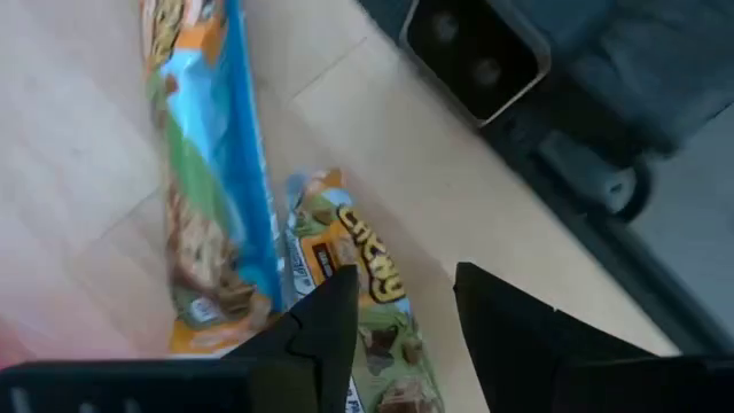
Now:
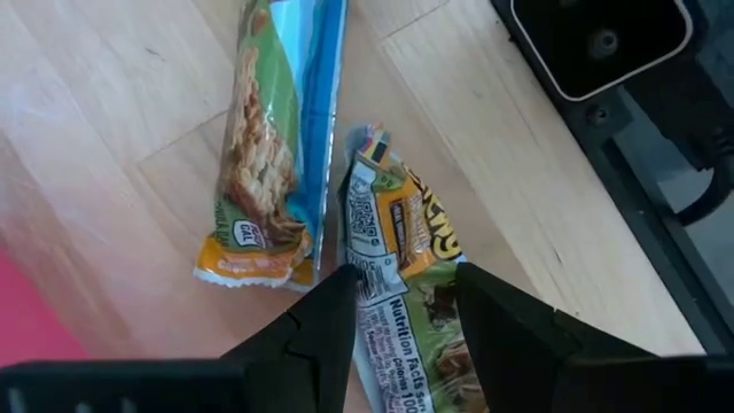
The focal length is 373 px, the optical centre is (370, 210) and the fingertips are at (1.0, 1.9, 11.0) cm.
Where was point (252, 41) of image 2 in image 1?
[163, 134]
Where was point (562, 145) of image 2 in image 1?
[488, 166]
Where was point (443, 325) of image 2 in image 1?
[380, 370]
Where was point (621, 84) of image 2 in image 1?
[517, 103]
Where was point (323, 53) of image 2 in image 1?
[240, 118]
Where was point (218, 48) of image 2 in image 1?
[141, 143]
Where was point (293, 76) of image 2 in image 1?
[204, 158]
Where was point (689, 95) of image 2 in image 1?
[578, 107]
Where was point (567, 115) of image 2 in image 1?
[487, 136]
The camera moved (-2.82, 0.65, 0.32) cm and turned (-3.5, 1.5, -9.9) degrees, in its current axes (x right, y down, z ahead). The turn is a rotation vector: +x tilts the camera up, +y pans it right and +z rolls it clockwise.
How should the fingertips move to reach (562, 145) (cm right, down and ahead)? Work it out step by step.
Same point in image 1: (488, 166)
Lens distortion: small
With the camera's turn undone = (488, 166) rotated by (3.5, -1.5, 9.9) degrees = (486, 163)
Parallax in x = 486 − 562 = -76 px
Pixels from centre = 486 − 370 = 116 px
Depth = (focal length × move right − pixels from centre × move ahead) ÷ parallax = (373 × (-2.82) − 116 × 0.32) ÷ (-76) = (-1051.86 − 37.12) ÷ (-76) = -1088.98 ÷ (-76) = 14.3 cm
Right of the camera = (x − centre x) × depth ÷ focal length = (562 − 370) × 14.3 ÷ 373 = 7.4 cm
Down from the camera = (y − centre y) × depth ÷ focal length = (145 − 210) × 14.3 ÷ 373 = -2.5 cm
Offset = (right, down, depth) − fingertips = (7.4, -2.5, 14.3) − (1.0, 1.9, 11.0) = (6.4, -4.4, 3.3) cm
Would closing now pinch that exact spot? no
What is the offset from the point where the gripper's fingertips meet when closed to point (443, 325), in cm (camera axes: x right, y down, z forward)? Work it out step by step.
Same point in image 1: (380, 370)
Lens distortion: small
With the camera's turn undone = (380, 370) rotated by (3.5, -1.5, 9.9) degrees = (345, 342)
Parallax in x = 345 − 443 = -98 px
Pixels from centre = 345 − 370 = -25 px
Depth = (focal length × move right − pixels from centre × move ahead) ÷ parallax = (373 × (-2.82) − (-25) × 0.32) ÷ (-98) = (-1051.86 − (-8)) ÷ (-98) = -1043.86 ÷ (-98) = 10.7 cm
Right of the camera = (x − centre x) × depth ÷ focal length = (443 − 370) × 10.7 ÷ 373 = 2.1 cm
Down from the camera = (y − centre y) × depth ÷ focal length = (325 − 210) × 10.7 ÷ 373 = 3.3 cm
Offset = (right, down, depth) − fingertips = (2.1, 3.3, 10.7) − (1.0, 1.9, 11.0) = (1.1, 1.4, -0.3) cm
Would closing now pinch that exact spot? maybe
